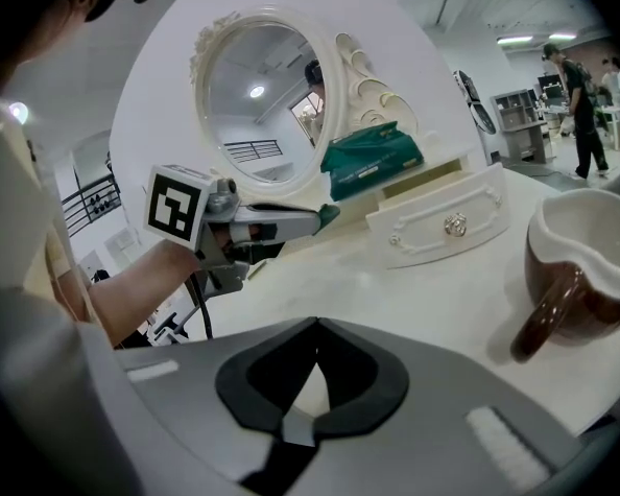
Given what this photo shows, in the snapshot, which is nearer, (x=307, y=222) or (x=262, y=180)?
(x=307, y=222)

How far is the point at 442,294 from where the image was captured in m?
0.118

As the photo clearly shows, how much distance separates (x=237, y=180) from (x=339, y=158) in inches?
17.11

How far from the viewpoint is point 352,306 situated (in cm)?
17.8

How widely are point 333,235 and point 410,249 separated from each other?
0.861 ft

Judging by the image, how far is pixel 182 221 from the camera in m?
0.123

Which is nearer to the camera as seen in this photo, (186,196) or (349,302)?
(186,196)

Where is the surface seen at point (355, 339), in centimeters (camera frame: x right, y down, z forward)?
(2.3, 4.7, 7.3)

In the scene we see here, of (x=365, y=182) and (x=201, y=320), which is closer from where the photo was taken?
(x=365, y=182)

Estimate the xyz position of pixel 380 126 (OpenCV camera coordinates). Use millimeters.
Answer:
(97, -169, 175)

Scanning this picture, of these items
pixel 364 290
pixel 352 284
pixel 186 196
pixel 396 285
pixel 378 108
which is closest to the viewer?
pixel 186 196

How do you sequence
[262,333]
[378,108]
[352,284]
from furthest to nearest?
[378,108] > [352,284] > [262,333]

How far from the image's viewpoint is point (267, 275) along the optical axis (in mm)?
436

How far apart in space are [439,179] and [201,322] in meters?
0.685

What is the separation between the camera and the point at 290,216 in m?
0.172

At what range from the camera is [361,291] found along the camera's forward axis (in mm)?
188

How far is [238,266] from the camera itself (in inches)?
7.32

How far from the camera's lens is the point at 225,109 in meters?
3.298

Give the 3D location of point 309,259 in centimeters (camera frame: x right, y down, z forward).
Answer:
(-0.1, 2.7, 36.8)

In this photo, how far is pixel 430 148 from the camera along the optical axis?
0.239 metres

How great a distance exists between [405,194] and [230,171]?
1.854 feet

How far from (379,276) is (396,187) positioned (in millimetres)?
163

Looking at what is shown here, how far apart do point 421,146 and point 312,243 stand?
1.158ft
